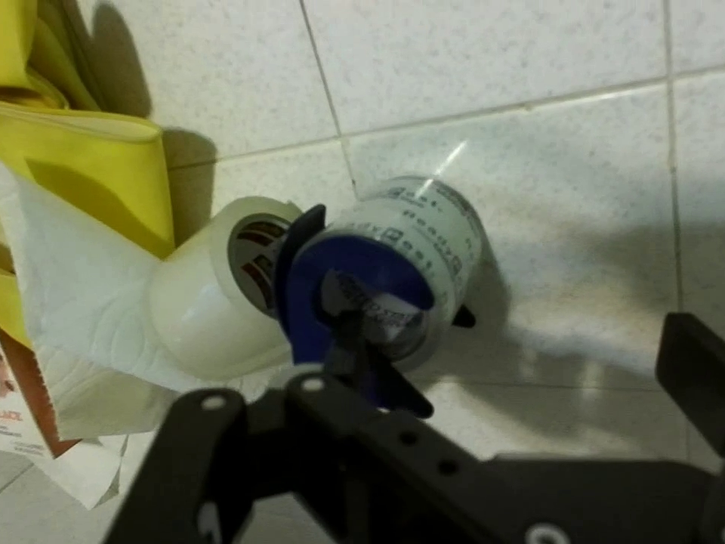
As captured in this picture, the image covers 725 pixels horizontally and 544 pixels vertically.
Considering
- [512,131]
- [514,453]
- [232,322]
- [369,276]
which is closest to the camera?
[369,276]

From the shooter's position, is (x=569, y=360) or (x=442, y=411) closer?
(x=569, y=360)

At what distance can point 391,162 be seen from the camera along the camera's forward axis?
0.653 feet

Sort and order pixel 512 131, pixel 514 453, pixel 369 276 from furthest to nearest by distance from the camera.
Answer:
pixel 514 453 → pixel 512 131 → pixel 369 276

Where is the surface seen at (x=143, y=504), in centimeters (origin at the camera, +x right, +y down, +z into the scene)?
(-3.2, 3.5, 8.6)

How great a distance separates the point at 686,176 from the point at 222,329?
15.9 centimetres

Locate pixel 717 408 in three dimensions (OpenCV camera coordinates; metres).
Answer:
(0.084, 0.032, 0.125)

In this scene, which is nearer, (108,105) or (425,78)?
(425,78)

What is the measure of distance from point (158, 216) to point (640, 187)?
181mm

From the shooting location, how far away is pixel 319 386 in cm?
11.6

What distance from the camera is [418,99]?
183mm

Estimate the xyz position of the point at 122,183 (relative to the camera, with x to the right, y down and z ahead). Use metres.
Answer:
(-0.092, -0.034, 0.223)

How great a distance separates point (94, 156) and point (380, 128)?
0.109 meters

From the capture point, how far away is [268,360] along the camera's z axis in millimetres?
224

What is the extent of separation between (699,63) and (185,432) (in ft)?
0.509

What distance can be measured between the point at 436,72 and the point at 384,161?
0.121 feet

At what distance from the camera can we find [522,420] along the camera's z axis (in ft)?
0.750

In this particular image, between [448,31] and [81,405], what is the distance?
8.52 inches

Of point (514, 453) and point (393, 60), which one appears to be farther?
point (514, 453)

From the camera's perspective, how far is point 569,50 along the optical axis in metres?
0.157

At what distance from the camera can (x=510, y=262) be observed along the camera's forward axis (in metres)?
0.196

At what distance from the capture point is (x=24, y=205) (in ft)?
0.649

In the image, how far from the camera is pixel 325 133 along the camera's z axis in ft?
0.674
